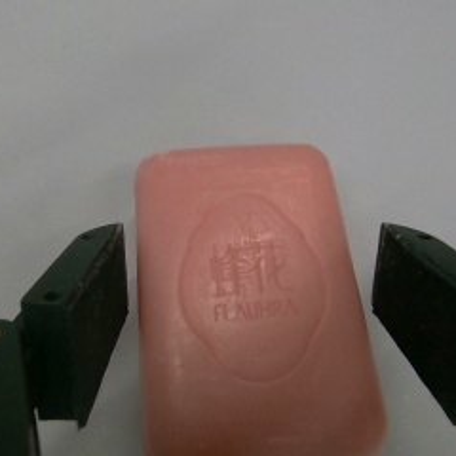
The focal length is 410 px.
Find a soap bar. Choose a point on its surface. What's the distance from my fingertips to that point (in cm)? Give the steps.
Where the fingertips would meet: at (242, 255), depth ≈ 11.4 cm
Soap bar: at (251, 219), depth ≈ 10.0 cm
Ahead = object depth - fingertip depth = 10.0 - 11.4 = -1.4 cm
Right of the fingertips ≈ 0.1 cm
Down from the fingertips ≈ -1.0 cm
Total distance = √(ahead² + right² + down²) = √((-1.4)² + 0.1² + (-1.0)²) = 1.7 cm
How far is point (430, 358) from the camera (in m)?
0.078
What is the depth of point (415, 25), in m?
0.166
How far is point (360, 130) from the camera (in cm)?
14.5
